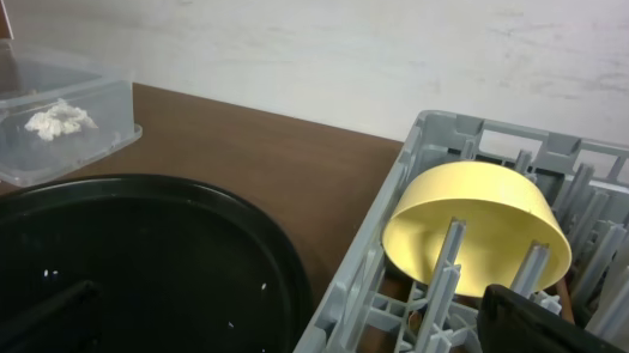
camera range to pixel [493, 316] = 9.3 centimetres
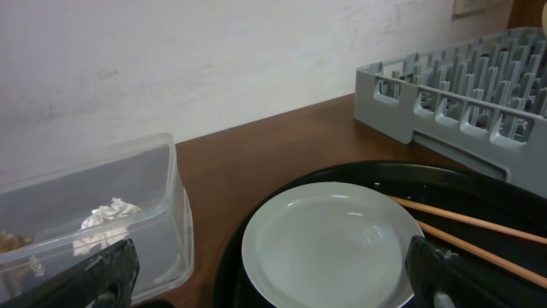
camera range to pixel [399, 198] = 36.1 centimetres
